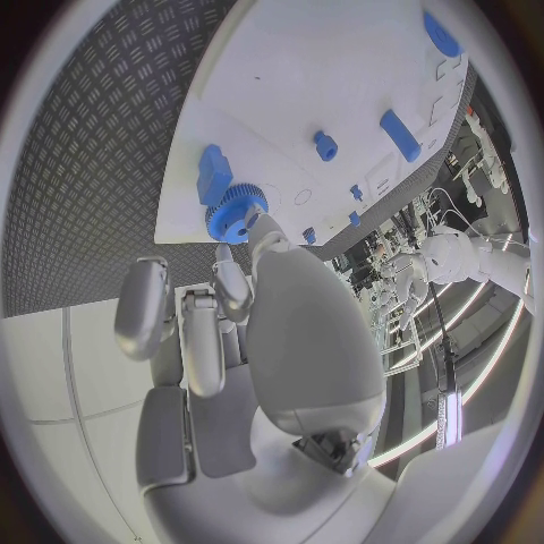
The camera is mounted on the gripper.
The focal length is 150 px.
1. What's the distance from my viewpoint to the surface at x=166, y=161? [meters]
approximately 0.076 meters
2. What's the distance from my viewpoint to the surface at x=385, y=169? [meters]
approximately 0.168 meters
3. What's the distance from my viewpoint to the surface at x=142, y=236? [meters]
approximately 0.112 meters
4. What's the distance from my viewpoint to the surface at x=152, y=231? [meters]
approximately 0.116 meters
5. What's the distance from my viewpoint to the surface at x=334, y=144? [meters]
approximately 0.080 meters
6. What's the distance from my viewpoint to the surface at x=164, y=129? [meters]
approximately 0.061 meters
